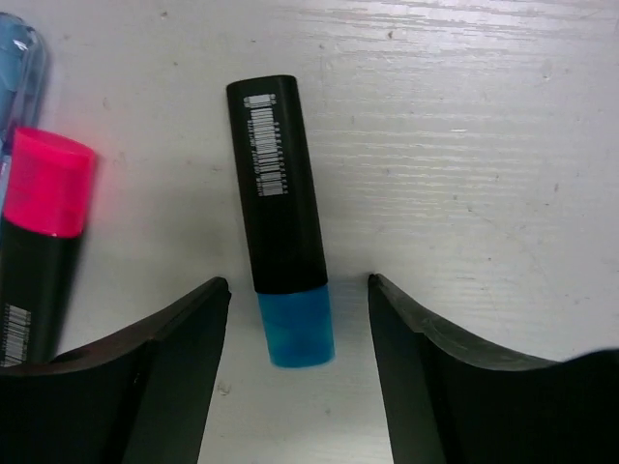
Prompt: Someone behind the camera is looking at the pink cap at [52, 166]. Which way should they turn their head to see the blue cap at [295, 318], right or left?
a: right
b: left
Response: a

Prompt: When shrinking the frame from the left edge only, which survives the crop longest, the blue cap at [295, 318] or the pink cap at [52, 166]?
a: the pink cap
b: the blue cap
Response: b

